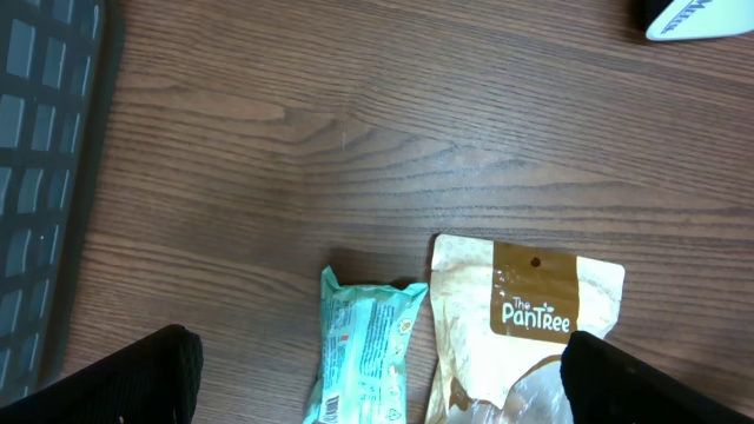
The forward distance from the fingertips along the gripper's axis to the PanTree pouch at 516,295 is 15 centimeters.
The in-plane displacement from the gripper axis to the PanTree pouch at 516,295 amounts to 10 centimeters to the right and 10 centimeters down.
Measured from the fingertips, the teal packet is 18 centimeters away.
